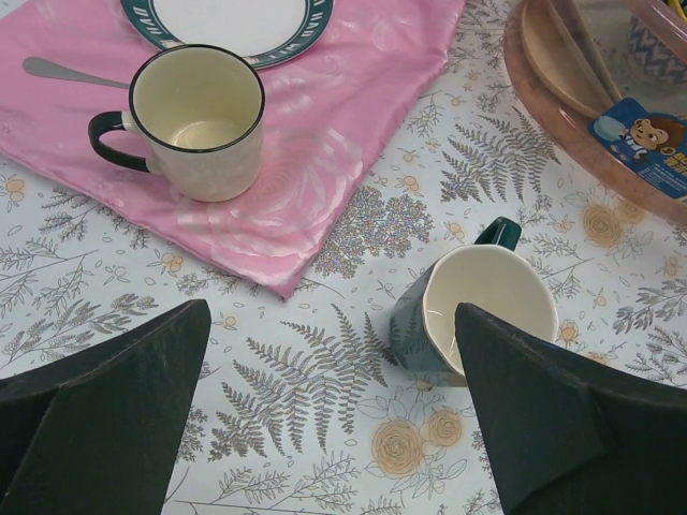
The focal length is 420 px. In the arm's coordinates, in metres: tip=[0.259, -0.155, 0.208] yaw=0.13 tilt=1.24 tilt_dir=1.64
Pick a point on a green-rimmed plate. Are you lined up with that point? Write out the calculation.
Green-rimmed plate: pixel (268, 32)
Going straight down, the gripper lands at: (290, 369)
Gap right in the image ≈ -0.039 m
Gap up in the image ≈ 0.314 m
Image right, in the arm's axes = (cos(yaw), sin(yaw)) = (cos(0.13), sin(0.13)) = (0.992, 0.130)
Image up, in the arm's axes = (-sin(yaw), cos(yaw)) = (-0.130, 0.992)
Move = gap right × image right + gap up × image up = -0.039 × (0.992, 0.130) + 0.314 × (-0.130, 0.992) = (-0.080, 0.306) m
Target = tip + move = (0.259, -0.155) + (-0.080, 0.306) = (0.179, 0.151) m
Length of the move = √((-0.080)² + 0.306²) = 0.316 m
Lined up (within 0.02 m)? 0.316 ≥ 0.02, so no
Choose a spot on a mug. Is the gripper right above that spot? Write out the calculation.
Mug: pixel (196, 97)
Going straight down, the gripper lands at: (290, 369)
Gap right in the image ≈ -0.088 m
Gap up in the image ≈ 0.200 m
Image right, in the arm's axes = (cos(yaw), sin(yaw)) = (cos(0.13), sin(0.13)) = (0.992, 0.130)
Image up, in the arm's axes = (-sin(yaw), cos(yaw)) = (-0.130, 0.992)
Move = gap right × image right + gap up × image up = -0.088 × (0.992, 0.130) + 0.200 × (-0.130, 0.992) = (-0.113, 0.187) m
Target = tip + move = (0.259, -0.155) + (-0.113, 0.187) = (0.146, 0.032) m
Length of the move = √((-0.113)² + 0.187²) = 0.218 m
Lined up (within 0.02 m)? 0.218 ≥ 0.02, so no
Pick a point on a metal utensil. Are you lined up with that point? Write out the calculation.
Metal utensil: pixel (39, 67)
Going straight down, the gripper lands at: (290, 369)
Gap right in the image ≈ -0.235 m
Gap up in the image ≈ 0.251 m
Image right, in the arm's axes = (cos(yaw), sin(yaw)) = (cos(0.13), sin(0.13)) = (0.992, 0.130)
Image up, in the arm's axes = (-sin(yaw), cos(yaw)) = (-0.130, 0.992)
Move = gap right × image right + gap up × image up = -0.235 × (0.992, 0.130) + 0.251 × (-0.130, 0.992) = (-0.266, 0.218) m
Target = tip + move = (0.259, -0.155) + (-0.266, 0.218) = (-0.007, 0.063) m
Length of the move = √((-0.266)² + 0.218²) = 0.344 m
Lined up (within 0.02 m)? 0.344 ≥ 0.02, so no
